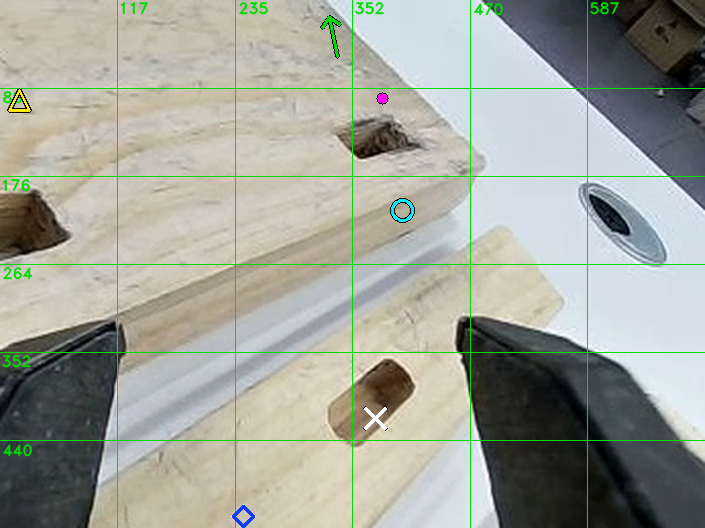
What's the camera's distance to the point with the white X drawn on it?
Depth: 135 mm.
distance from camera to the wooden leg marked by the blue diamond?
105 mm or so.
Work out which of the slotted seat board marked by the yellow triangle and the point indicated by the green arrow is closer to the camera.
the slotted seat board marked by the yellow triangle
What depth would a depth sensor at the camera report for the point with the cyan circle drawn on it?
I'd say 196 mm.
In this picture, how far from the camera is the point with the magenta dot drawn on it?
223 mm, roughly.
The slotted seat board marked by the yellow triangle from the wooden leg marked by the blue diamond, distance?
Just about 96 mm.
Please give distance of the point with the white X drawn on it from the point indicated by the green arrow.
About 168 mm apart.
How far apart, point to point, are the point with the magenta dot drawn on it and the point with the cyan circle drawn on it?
Roughly 50 mm in a straight line.
